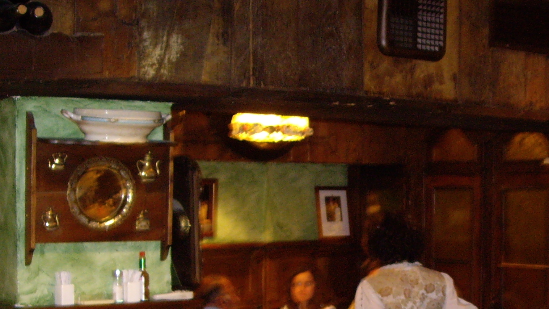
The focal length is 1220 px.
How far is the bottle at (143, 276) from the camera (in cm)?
348.0
